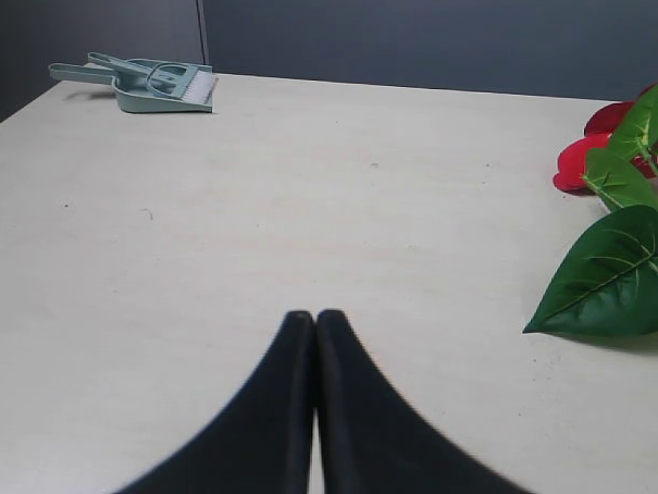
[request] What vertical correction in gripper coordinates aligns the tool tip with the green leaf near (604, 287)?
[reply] 3.6 inches down
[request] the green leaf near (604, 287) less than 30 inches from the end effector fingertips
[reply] yes
